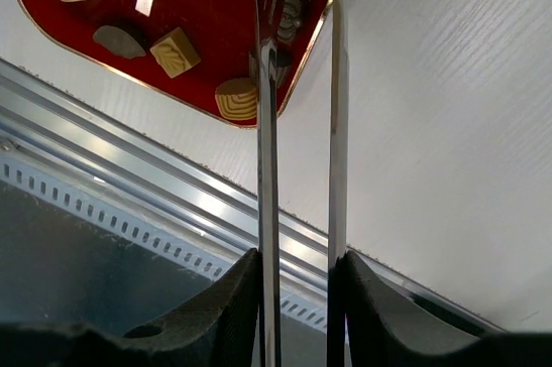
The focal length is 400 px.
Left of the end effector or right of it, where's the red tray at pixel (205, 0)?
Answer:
left
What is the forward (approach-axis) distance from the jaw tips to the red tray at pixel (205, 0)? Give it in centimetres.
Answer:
15.4cm
